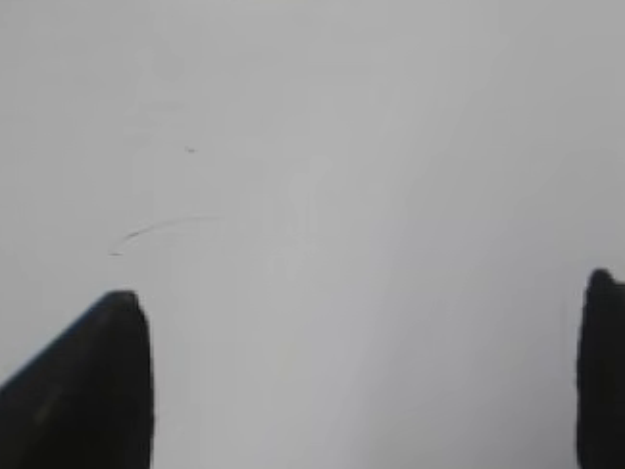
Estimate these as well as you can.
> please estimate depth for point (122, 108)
43.0 cm.
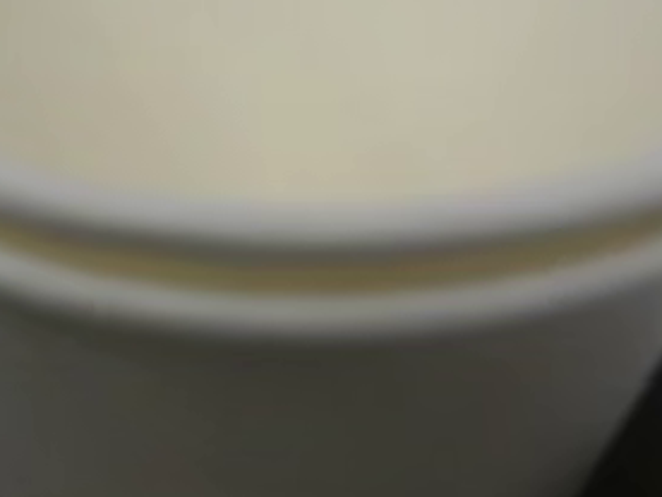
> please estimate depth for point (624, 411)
10.6 cm.
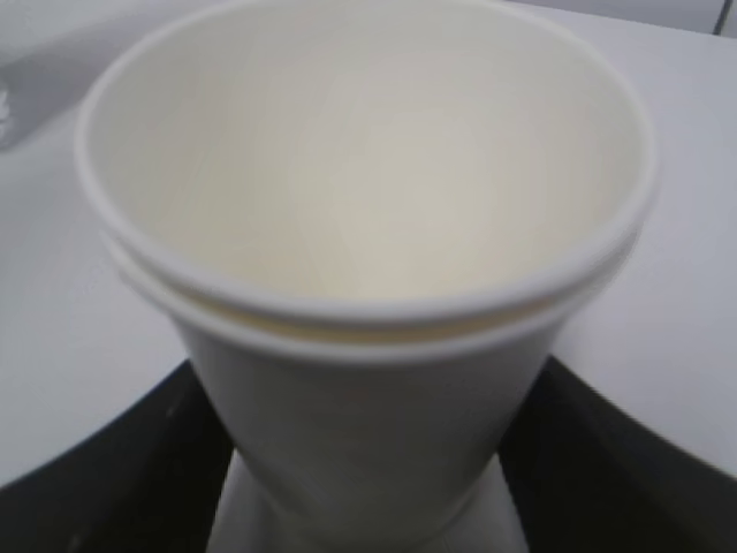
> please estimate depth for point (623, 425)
8.4 cm.
